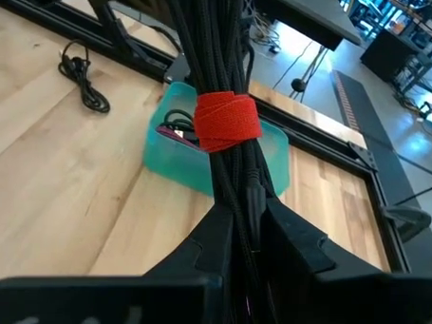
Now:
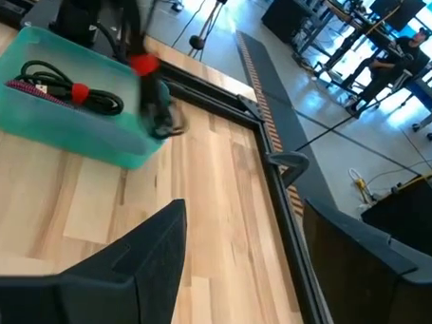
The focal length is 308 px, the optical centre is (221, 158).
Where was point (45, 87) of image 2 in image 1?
[181, 132]
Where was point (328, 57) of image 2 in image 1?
out of view
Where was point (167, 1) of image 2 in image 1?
[265, 44]
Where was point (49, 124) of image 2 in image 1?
[187, 167]
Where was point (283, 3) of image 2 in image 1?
[385, 41]
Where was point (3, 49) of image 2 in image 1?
[151, 100]
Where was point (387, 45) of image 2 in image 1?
out of view
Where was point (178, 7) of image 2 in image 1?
[276, 49]
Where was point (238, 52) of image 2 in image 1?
[334, 92]
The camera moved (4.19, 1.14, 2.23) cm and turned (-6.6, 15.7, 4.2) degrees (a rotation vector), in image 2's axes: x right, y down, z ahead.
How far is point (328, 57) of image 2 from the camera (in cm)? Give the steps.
Same point in image 1: out of view, so can't triangulate
Depth ~ 502.9 cm
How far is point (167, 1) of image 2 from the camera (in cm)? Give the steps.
Same point in image 1: (265, 44)
Lens distortion: small
Corrected for the turn = (265, 44) rotated by (6.6, -15.7, -4.2) degrees = (170, 1)
Parallax in x = 170 - 167 = 3 px, too small to triangulate
Depth ~ 326.7 cm
